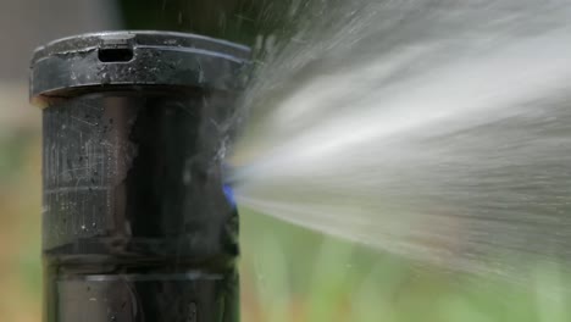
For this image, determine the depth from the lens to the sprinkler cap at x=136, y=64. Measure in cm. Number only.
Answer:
19.8
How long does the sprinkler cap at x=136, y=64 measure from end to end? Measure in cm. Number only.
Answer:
4.2
